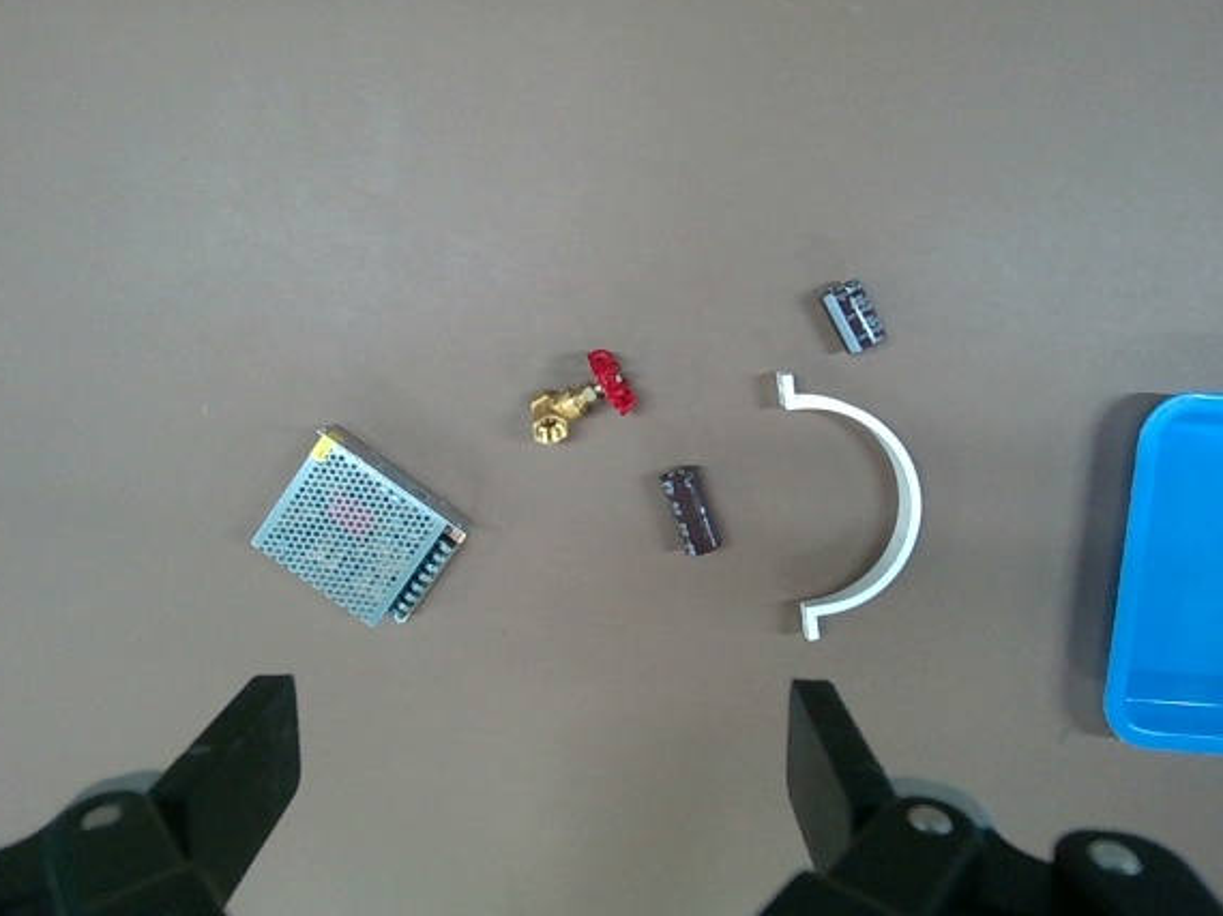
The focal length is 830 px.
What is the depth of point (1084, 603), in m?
0.63
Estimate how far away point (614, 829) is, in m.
0.66
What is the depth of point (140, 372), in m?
0.63
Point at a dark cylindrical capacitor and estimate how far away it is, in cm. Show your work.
Location: (685, 496)
Edge pixels: (677, 469), (705, 552)
Span in the image = sqrt((705 - 677)**2 + (552 - 469)**2) = 88 px
Physical span ~ 6.5 cm
Depth = focal length * physical span / span in the image = 830 * 6.5 / 88 = 61.3 cm
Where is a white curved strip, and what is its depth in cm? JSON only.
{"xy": [895, 556], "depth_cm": 60.5}
